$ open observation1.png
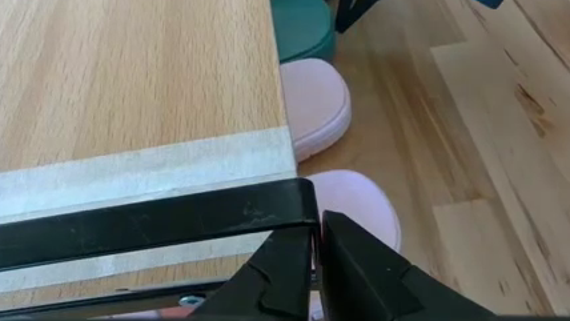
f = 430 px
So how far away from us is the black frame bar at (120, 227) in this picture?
Approx. 11.0 centimeters.

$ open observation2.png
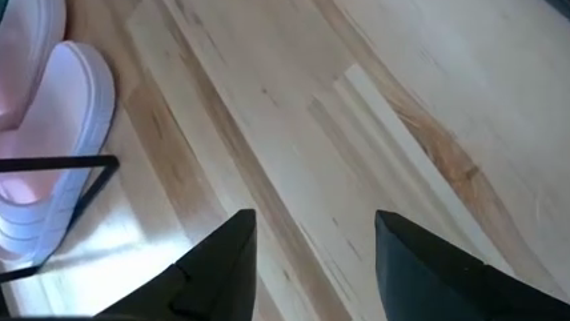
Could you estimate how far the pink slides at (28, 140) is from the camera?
Approx. 39.7 centimeters.

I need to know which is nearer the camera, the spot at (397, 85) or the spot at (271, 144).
The spot at (397, 85).

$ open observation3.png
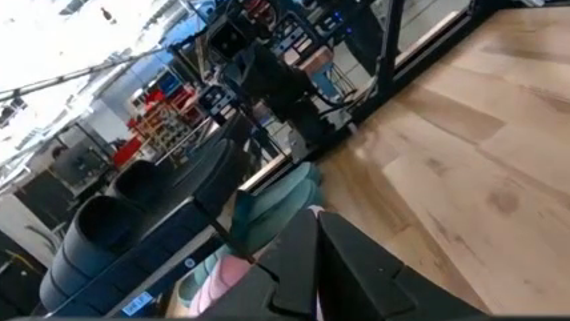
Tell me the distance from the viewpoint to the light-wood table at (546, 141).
Approx. 37.5 centimeters.

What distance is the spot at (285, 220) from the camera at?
Approx. 57.3 centimeters.

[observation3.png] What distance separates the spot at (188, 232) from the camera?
Approx. 33.0 centimeters.

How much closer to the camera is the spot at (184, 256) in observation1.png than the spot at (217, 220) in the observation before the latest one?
19.2 centimeters.

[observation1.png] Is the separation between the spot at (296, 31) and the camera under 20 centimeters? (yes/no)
No.

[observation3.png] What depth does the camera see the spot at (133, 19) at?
Approx. 424.6 centimeters.

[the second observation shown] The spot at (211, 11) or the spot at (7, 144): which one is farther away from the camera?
The spot at (7, 144).

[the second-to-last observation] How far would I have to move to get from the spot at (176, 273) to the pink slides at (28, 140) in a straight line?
Approx. 39.6 centimeters.

